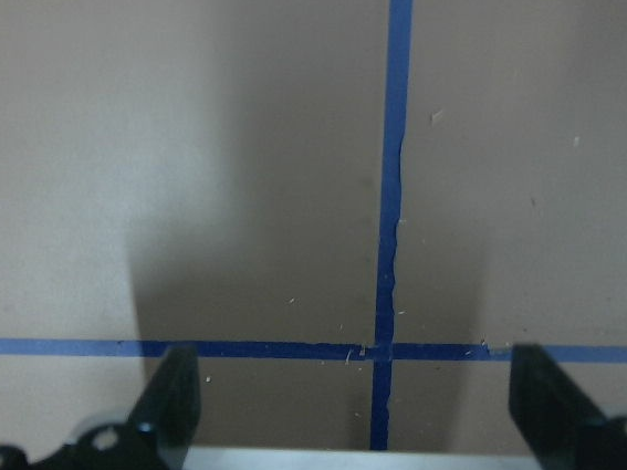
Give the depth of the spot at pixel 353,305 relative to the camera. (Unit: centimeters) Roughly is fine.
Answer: 27 cm
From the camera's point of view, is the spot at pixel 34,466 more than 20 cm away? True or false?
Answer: false
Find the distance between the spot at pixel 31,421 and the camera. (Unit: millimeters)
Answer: 301 mm
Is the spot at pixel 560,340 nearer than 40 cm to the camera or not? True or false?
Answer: true
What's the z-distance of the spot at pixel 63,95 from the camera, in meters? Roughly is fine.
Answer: 0.24 m
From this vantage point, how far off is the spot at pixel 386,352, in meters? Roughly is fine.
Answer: 0.28 m
